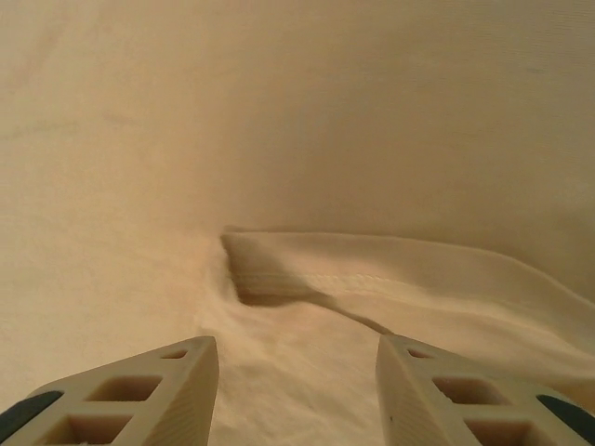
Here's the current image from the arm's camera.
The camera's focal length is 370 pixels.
Seen from the camera, the spot at pixel (463, 137) lies at a depth of 11 cm.
The distance from the camera to the spot at pixel (589, 309) is 11 cm.
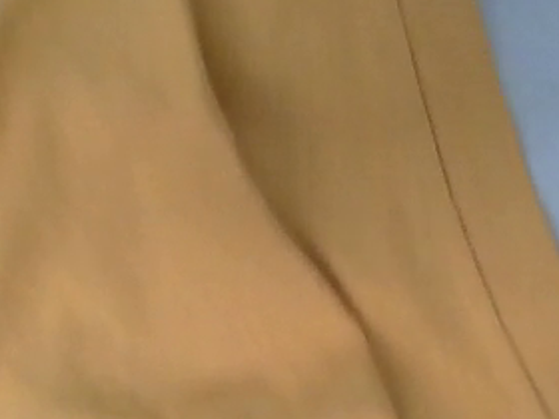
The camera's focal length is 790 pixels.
Seen from the camera, the spot at pixel (406, 270) lies at a depth of 17 cm.
The distance from the camera to the spot at pixel (178, 214) is 19 cm.
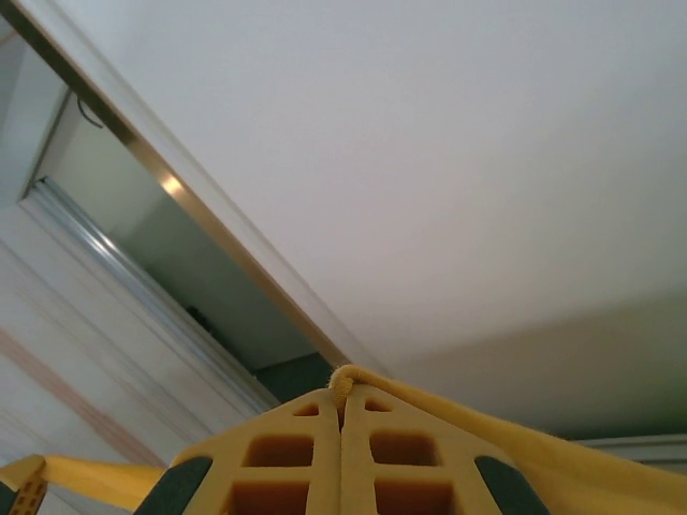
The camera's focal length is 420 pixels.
Seen from the camera, the spot at pixel (355, 233) lies at a depth of 71 cm.
The distance from the camera to the spot at pixel (527, 393) is 77 cm.
